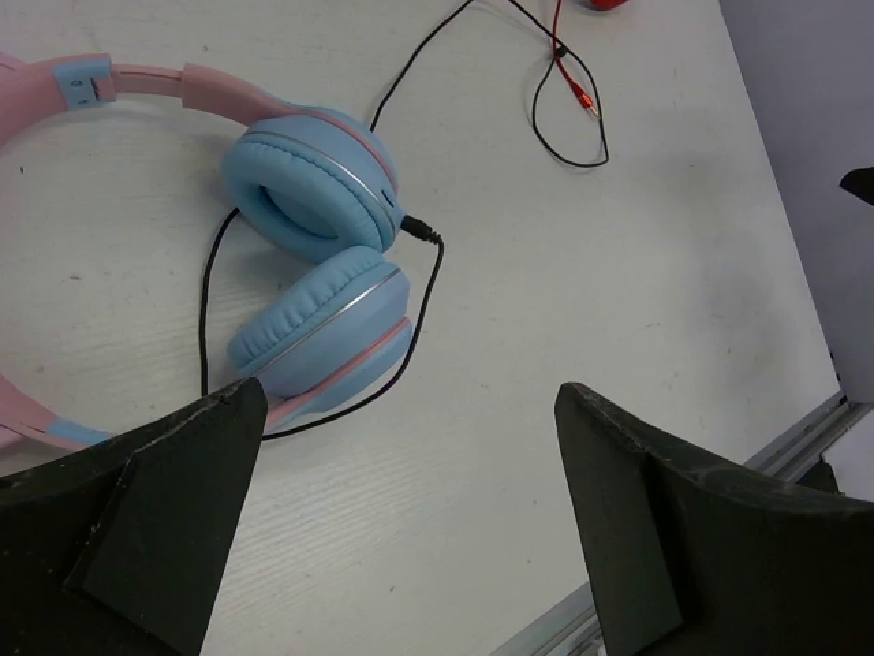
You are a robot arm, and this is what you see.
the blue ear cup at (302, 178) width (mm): 77
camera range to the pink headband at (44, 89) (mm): 226
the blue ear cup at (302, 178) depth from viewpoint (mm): 233
